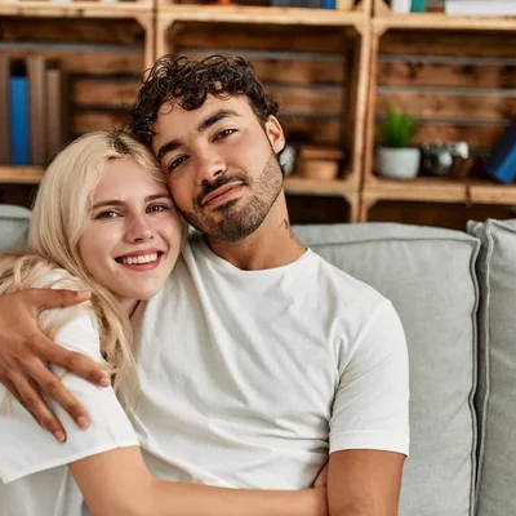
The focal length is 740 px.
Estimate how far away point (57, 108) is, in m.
2.119
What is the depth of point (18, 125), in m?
2.111
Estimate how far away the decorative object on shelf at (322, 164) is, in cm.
206.1
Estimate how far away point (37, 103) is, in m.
2.107
